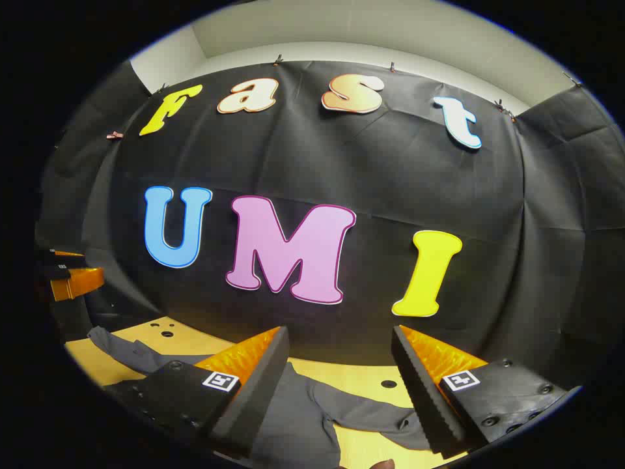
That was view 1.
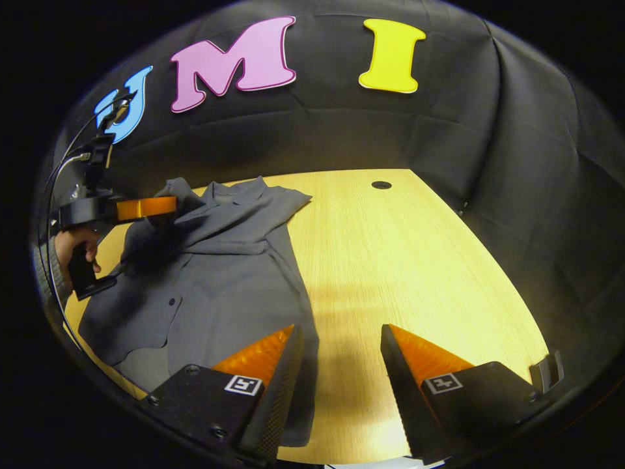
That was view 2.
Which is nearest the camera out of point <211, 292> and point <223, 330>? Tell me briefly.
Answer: Point <223, 330> is closer to the camera.
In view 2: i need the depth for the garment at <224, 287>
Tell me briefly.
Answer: The garment at <224, 287> sits about 11.5 inches away.
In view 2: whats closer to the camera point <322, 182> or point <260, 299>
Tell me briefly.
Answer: Point <260, 299>, it seems.
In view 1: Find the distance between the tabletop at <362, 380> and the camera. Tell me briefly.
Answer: Its depth is about 20.2 inches.
